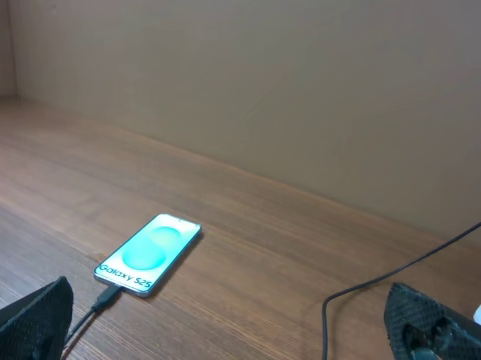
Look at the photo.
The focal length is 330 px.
### How far must the arm move sideways so the gripper is aligned with the phone (cm)? A rough figure will do.
left: 11

### Give me the depth of the phone. In cm, please. A rough figure will do. Digits only.
36

